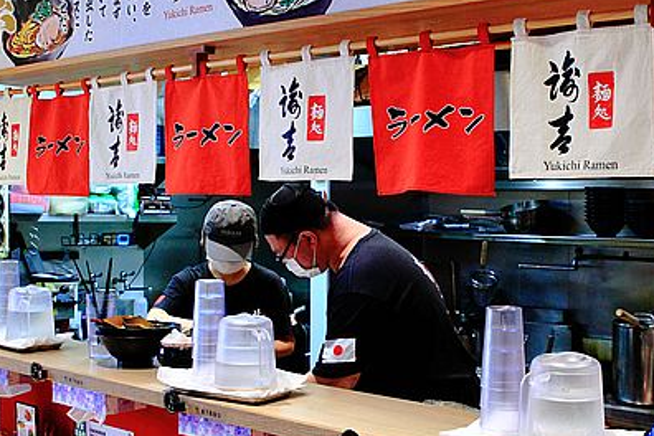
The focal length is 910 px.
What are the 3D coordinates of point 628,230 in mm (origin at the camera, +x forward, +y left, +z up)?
(5206, -1757, -71)

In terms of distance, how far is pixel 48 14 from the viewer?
12.8 ft

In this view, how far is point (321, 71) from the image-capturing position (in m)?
2.99

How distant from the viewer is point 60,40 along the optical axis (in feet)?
12.6

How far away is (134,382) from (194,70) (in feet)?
4.08

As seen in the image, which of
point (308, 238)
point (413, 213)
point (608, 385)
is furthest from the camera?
point (413, 213)

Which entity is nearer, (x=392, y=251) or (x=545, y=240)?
(x=392, y=251)

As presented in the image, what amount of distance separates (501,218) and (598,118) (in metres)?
3.38

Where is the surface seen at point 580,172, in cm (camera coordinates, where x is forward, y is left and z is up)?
(234, -66, 12)

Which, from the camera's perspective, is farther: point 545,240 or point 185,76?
point 545,240

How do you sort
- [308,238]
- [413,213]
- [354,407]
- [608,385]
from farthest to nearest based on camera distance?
[413,213] → [608,385] → [308,238] → [354,407]

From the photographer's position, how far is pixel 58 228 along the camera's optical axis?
5.12 meters

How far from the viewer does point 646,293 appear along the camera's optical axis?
5297 millimetres

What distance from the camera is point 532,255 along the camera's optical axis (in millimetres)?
5702

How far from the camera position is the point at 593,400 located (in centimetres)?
188

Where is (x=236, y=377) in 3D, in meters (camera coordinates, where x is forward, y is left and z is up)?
(2.59, 0.26, -0.46)

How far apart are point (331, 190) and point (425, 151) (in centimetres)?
334

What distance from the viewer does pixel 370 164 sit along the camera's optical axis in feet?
19.2

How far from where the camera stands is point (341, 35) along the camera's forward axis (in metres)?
2.99

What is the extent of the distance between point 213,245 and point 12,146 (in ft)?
3.55

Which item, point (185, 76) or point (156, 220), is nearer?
point (185, 76)

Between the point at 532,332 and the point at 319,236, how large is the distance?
92.3 inches

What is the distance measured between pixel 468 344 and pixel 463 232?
720 mm
